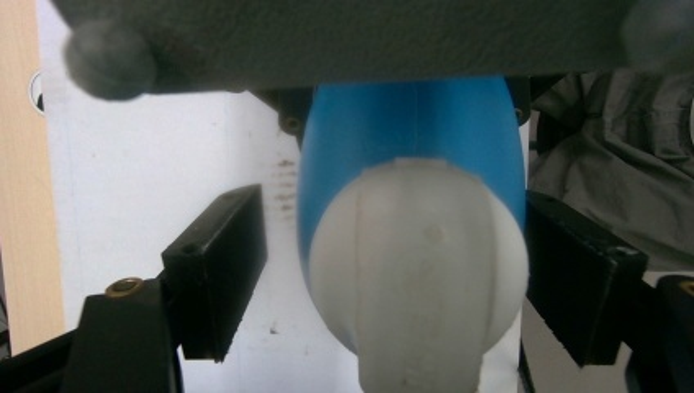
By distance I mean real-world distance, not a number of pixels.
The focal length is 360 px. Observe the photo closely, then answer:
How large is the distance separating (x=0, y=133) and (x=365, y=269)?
549mm

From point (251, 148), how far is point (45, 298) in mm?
322

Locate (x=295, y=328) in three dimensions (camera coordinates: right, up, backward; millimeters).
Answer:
(-55, -140, -377)

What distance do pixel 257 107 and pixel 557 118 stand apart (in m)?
0.418

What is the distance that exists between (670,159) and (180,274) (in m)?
0.530

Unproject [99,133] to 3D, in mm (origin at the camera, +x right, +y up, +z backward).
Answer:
(-265, 68, -376)

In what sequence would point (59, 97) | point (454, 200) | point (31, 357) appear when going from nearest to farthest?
point (454, 200) < point (31, 357) < point (59, 97)

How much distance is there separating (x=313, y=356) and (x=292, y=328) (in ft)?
0.124

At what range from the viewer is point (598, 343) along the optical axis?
0.091 meters

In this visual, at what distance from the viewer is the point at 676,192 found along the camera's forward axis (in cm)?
39.2

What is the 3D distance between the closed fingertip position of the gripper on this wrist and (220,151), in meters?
0.294

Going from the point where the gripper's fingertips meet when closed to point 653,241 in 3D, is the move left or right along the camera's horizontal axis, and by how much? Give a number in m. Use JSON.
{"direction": "right", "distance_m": 0.343}

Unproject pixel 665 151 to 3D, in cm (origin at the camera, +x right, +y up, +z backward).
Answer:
(37.1, 5.3, -41.2)

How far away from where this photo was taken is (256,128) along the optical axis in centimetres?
36.1

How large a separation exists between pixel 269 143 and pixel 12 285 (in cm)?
37.0

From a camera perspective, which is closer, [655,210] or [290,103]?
[290,103]

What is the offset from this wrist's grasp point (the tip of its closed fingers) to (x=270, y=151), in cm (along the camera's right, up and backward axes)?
(-8.7, 5.4, -24.8)

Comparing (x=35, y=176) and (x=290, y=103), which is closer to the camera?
(x=290, y=103)

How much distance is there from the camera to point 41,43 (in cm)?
37.1

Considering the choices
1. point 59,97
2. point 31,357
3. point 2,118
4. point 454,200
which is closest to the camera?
point 454,200

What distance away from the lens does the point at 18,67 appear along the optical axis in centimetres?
39.6

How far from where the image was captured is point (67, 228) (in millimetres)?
389

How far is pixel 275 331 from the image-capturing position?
1.245ft

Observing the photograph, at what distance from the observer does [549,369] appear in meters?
1.020

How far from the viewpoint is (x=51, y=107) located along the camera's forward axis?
1.237 feet

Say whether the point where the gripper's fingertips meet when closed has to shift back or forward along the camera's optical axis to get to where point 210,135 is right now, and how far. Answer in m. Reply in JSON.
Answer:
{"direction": "forward", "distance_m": 0.252}

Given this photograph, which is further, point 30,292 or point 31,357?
point 30,292
